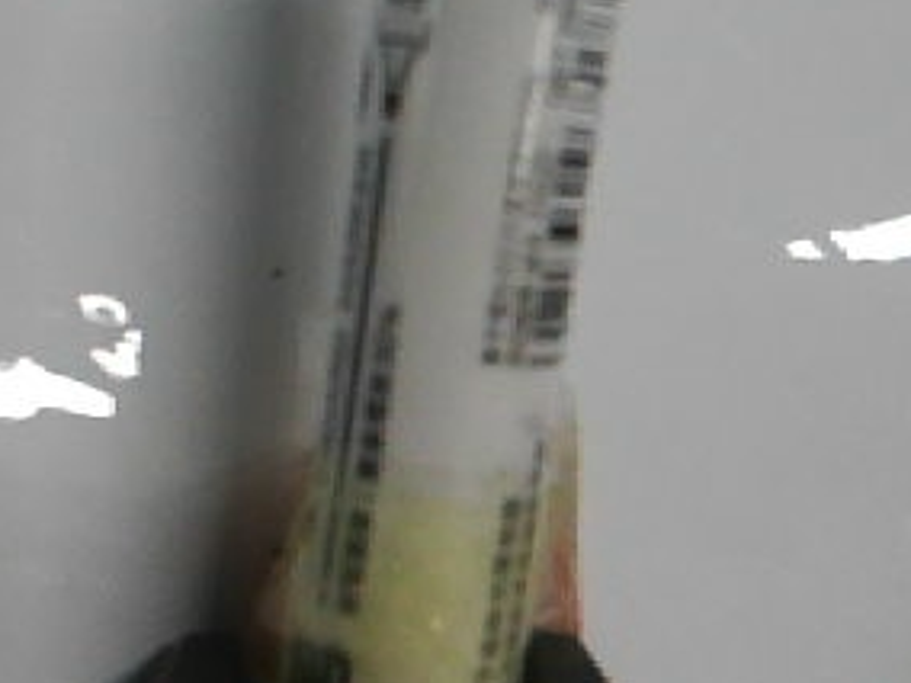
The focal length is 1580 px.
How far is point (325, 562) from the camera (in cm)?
10.1
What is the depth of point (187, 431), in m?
0.125
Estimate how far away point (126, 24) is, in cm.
11.9
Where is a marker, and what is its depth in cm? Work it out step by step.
Pixel: (412, 591)
Endpoints: (325, 406), (556, 444)
Apparent size = √((556 - 325)² + (444 - 406)²) = 234 px
Real size ≈ 1.5 cm
Distance = focal length · real size / apparent size = 1580 · 1.5 / 234 = 10.1 cm
